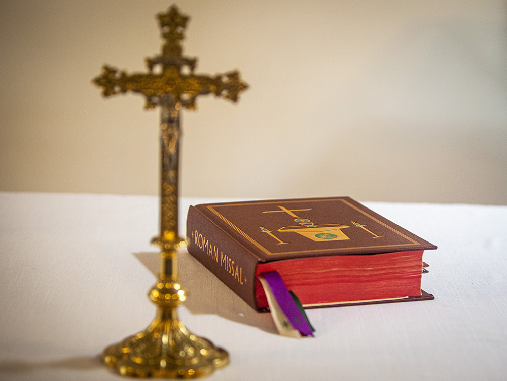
Query: Of the white ribbon bookmark @ (x=279, y=313) and the point at (x=146, y=79), which sits deeper in the scene?
Result: The white ribbon bookmark @ (x=279, y=313)
Query: Can you tell me which is farther away, the purple ribbon bookmark @ (x=287, y=303) or the point at (x=152, y=85)?
Result: The purple ribbon bookmark @ (x=287, y=303)
Query: Camera distance of the book spine? Give it in centimeters.
Result: Approximately 122.5 cm
Query: Determine whether the roman missal book is positioned at a distance of less than 57 cm from the camera.
Result: No
